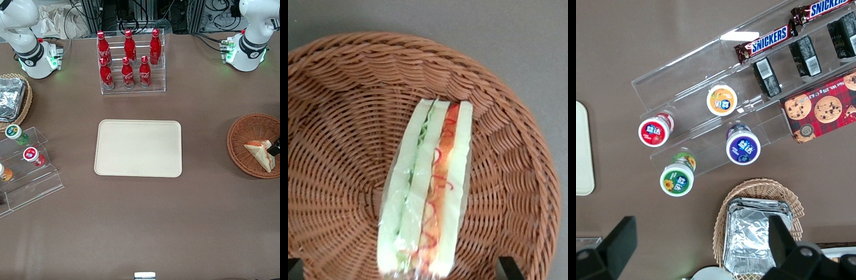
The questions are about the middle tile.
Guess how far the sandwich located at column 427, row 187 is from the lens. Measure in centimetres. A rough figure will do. 23
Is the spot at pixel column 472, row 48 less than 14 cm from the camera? no
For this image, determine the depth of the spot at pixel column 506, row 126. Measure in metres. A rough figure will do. 0.27
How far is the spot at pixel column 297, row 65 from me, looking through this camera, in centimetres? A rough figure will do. 26
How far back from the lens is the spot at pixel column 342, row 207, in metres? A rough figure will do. 0.32
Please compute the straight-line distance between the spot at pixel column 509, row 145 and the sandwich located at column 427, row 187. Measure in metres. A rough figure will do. 0.09
